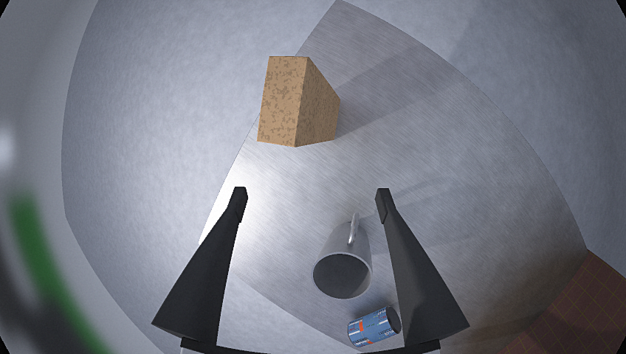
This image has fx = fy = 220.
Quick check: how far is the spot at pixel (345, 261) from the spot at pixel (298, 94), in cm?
34.8 centimeters
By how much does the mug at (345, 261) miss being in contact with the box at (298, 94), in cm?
12.3 centimeters
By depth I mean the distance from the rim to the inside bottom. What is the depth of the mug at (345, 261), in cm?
12.5 centimeters
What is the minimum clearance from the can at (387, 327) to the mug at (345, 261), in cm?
14.2 centimeters
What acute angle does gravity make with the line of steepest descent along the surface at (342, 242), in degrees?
3 deg
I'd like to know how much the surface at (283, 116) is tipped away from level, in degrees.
0 deg
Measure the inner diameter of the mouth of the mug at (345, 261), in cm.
8.8 centimeters
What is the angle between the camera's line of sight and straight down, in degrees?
17 deg
